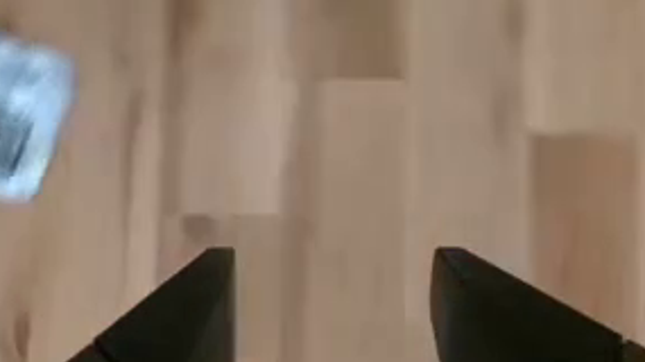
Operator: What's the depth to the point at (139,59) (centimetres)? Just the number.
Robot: 26.6
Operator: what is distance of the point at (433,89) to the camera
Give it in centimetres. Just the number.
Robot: 26.7
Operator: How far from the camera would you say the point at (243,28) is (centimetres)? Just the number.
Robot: 26.8
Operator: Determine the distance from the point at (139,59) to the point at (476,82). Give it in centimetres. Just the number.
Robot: 12.3
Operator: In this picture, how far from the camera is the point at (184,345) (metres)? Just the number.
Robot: 0.074
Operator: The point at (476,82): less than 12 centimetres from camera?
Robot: No
